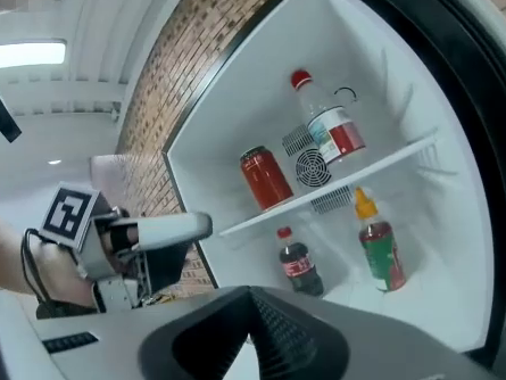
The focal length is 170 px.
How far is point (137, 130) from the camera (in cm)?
126.7
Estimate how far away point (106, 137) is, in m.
1.616
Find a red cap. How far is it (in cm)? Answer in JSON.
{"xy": [300, 76], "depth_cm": 23.0}
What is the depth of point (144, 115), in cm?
113.9
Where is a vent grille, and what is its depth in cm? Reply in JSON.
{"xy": [340, 198], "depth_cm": 33.4}
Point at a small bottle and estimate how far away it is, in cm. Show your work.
Pixel: (300, 271)
Opposite edges: (284, 269), (309, 258)
Apparent span = sqrt((309 - 284)^2 + (269 - 258)^2) = 27 px
Actual span: about 5.3 cm
Distance from the camera = focal length * actual span / apparent span = 170 * 5.3 / 27 = 33.4 cm
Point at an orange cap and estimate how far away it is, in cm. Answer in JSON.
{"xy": [366, 208], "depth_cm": 23.1}
